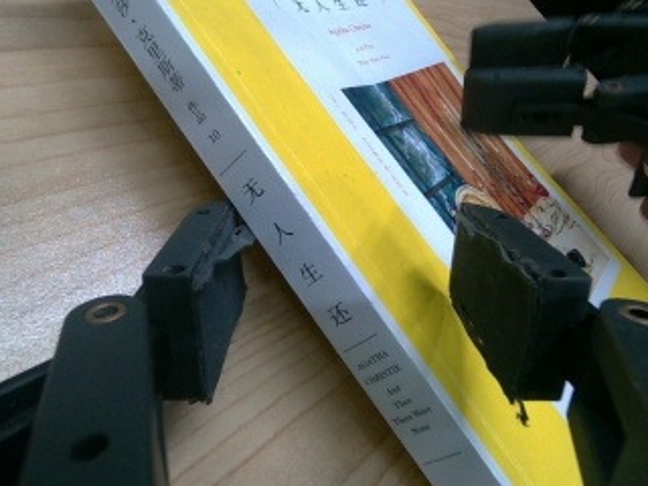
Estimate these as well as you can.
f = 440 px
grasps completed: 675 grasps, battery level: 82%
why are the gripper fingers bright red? they aren't red, the gripper fingers are black.
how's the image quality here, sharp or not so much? a bit soft and grainy
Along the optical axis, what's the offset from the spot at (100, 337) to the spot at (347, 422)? 0.045m
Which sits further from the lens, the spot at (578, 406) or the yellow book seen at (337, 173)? The yellow book seen at (337, 173)
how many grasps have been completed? 675 grasps have been completed.
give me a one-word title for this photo paperback
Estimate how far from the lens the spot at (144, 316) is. 0.066m
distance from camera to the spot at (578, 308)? 0.068m
